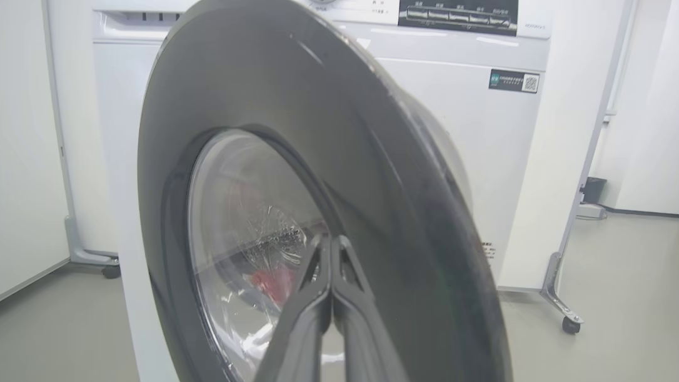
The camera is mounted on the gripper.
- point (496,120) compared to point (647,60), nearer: point (496,120)
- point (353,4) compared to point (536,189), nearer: point (353,4)
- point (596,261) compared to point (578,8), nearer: point (578,8)
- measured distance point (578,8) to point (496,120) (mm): 837
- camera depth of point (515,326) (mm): 1017
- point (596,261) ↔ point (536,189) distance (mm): 977
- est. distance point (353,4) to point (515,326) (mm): 1095
